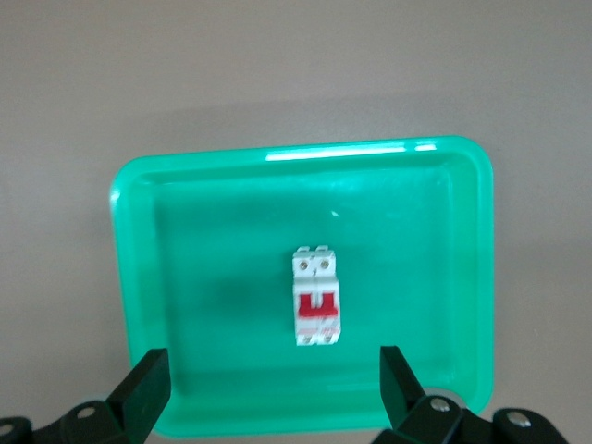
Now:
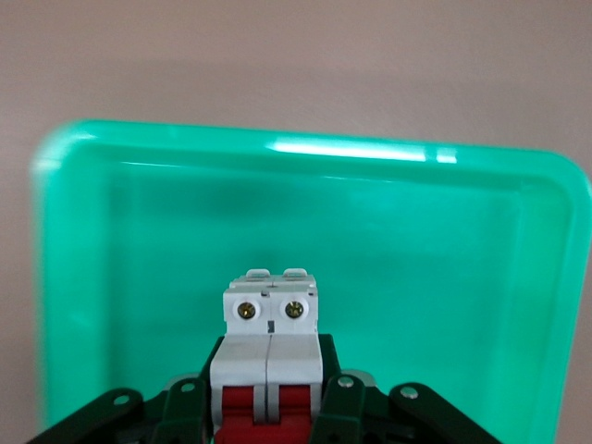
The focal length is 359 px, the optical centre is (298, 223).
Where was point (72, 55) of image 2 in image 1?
[118, 114]
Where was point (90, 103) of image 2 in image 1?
[134, 146]
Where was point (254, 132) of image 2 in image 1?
[254, 151]
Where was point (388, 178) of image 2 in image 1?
[352, 169]
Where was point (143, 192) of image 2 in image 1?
[180, 204]
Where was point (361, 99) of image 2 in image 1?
[324, 117]
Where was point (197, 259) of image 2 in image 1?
[224, 247]
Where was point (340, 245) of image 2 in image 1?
[325, 222]
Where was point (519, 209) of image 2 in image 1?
[447, 177]
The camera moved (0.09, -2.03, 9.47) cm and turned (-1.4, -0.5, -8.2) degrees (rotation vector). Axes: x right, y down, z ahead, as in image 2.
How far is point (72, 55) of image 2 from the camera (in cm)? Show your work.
Same point in image 1: (118, 114)
Lens distortion: small
Without the rotation = (118, 114) rotated by (1.4, 0.5, 8.2) degrees = (138, 80)
Shift in x = 138 − 72 = 66 px
Pixels from centre = 138 − 298 = -160 px
Depth = (focal length × move right − pixels from centre × move ahead) / shift = (359 × 0.09 − (-160) × 9.47) / 66 = (32.31 − (-1515.2)) / 66 = 1547.51 / 66 = 23.4 cm
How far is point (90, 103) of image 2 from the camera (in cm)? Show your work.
Same point in image 1: (134, 146)
Lens distortion: small
Without the rotation = (134, 146) rotated by (1.4, 0.5, 8.2) degrees = (150, 115)
Shift in x = 150 − 90 = 60 px
Pixels from centre = 150 − 298 = -148 px
Depth = (focal length × move right − pixels from centre × move ahead) / shift = (359 × 0.09 − (-148) × 9.47) / 60 = (32.31 − (-1401.56)) / 60 = 1433.87 / 60 = 23.9 cm
